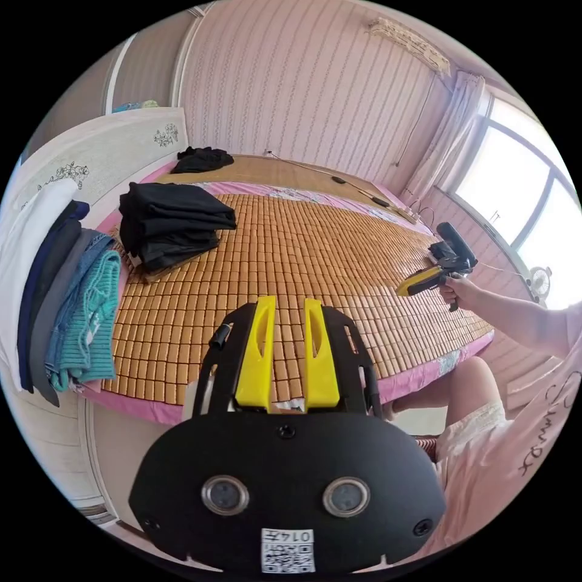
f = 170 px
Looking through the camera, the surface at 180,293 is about 15.6 inches away.
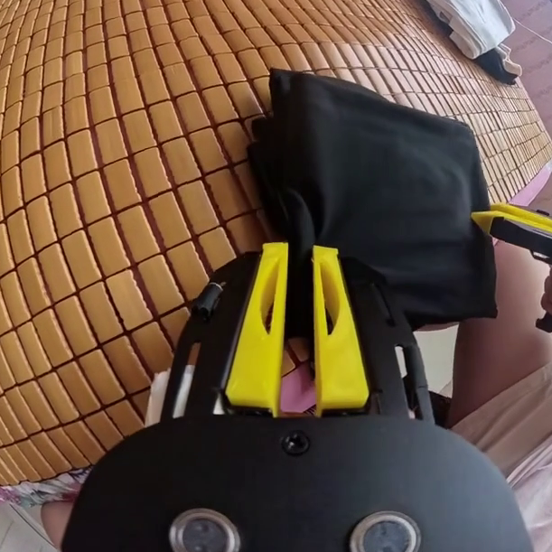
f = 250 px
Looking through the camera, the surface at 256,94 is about 8.1 inches away.
